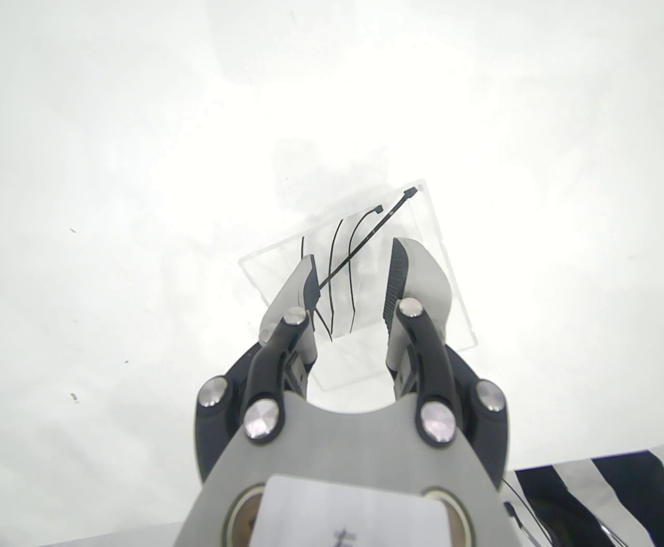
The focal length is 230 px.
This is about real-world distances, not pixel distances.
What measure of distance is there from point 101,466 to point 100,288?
23.7cm

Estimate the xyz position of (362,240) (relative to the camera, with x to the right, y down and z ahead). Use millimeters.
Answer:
(7, -10, 150)

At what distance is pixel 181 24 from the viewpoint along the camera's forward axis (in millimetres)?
112

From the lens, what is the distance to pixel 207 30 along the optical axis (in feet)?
0.369

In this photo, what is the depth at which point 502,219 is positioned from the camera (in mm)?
143

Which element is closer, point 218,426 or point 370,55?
point 218,426

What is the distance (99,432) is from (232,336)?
0.194 metres

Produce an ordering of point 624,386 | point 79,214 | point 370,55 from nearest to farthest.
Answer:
point 370,55, point 79,214, point 624,386

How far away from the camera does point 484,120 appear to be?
0.407 ft

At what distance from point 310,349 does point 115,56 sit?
0.575 feet

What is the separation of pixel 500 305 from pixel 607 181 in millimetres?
95

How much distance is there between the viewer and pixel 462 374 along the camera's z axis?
0.074 m

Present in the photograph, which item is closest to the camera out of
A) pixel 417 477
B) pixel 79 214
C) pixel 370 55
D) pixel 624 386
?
pixel 417 477

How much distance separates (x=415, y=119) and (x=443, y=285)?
0.091 meters

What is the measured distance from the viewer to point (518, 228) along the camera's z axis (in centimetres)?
14.5

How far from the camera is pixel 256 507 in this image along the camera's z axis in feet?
0.149

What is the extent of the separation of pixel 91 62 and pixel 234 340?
183 millimetres

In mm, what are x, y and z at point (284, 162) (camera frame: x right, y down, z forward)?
(-39, -54, 134)

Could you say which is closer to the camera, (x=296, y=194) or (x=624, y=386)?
(x=296, y=194)

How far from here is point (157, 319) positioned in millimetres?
176

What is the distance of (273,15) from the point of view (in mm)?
110

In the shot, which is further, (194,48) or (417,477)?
(194,48)

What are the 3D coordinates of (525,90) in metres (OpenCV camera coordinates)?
(0.089, -0.085, 0.119)
